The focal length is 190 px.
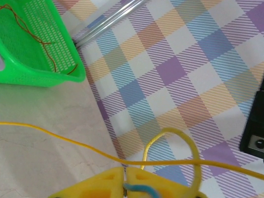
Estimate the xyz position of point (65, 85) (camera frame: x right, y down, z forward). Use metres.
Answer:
(-0.206, -0.043, 0.592)

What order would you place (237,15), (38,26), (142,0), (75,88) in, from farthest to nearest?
(142,0)
(237,15)
(75,88)
(38,26)

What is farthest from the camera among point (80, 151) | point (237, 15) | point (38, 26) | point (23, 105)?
point (237, 15)

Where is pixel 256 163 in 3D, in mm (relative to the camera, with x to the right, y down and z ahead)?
(383, 199, 595)

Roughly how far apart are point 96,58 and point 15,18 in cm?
39.1

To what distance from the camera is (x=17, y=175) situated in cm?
30.5

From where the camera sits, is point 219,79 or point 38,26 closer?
point 38,26

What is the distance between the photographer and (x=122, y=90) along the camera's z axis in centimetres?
79.6

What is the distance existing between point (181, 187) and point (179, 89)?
66.9cm

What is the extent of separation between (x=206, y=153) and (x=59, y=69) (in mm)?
537

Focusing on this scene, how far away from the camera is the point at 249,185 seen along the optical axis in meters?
0.59

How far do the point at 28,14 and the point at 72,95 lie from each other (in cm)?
27.1

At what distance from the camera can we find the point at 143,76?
0.78 metres

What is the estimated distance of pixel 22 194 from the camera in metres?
0.30

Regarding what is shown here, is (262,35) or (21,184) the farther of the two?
(262,35)

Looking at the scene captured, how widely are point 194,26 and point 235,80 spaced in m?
0.25

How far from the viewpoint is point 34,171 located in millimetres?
339

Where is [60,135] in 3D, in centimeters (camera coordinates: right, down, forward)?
(-17.2, 8.9, 45.2)

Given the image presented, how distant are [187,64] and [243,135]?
2.052 feet

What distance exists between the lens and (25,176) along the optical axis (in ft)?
1.04

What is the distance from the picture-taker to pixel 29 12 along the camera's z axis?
1.826 ft

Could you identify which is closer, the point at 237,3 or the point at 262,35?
the point at 262,35

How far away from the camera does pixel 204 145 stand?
0.66 metres
